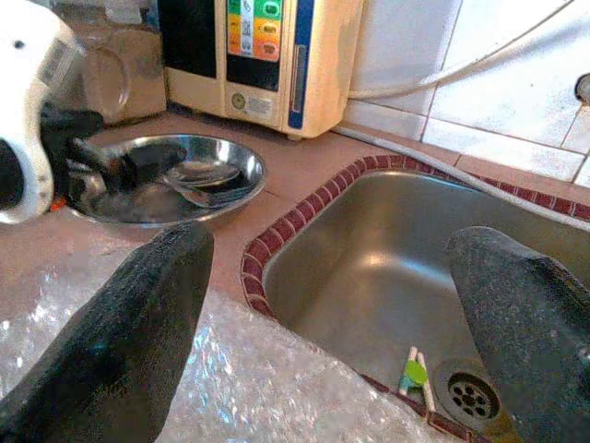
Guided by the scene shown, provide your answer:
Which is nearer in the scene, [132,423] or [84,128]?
[132,423]

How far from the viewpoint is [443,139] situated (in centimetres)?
49.3

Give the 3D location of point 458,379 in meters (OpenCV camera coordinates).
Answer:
(0.167, 0.164, 0.367)

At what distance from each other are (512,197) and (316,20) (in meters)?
0.275

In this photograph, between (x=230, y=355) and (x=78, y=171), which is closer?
(x=230, y=355)

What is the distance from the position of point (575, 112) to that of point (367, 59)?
0.839 ft

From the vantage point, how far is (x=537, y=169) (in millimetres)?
450

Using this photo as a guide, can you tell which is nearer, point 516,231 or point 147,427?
point 147,427

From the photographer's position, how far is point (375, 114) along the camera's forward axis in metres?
0.526

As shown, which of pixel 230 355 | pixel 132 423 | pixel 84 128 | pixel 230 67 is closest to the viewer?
pixel 132 423

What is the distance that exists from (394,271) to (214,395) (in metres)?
0.358

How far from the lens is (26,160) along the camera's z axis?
189 millimetres

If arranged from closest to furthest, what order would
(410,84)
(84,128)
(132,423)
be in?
(132,423) < (84,128) < (410,84)

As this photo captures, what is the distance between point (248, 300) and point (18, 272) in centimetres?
14.9

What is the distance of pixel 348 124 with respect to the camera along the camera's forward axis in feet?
1.754

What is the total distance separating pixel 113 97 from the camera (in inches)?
16.53

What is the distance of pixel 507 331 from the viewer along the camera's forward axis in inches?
2.98

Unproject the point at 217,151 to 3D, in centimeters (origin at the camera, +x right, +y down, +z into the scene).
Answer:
(-7.4, -6.3, 36.1)

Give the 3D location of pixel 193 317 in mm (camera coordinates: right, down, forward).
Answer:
(-23, 23, 84)

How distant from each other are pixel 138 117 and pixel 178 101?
0.057 metres

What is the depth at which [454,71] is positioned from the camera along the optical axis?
0.449 metres

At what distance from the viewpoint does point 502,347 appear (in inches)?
3.05

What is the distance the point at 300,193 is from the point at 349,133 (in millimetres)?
174
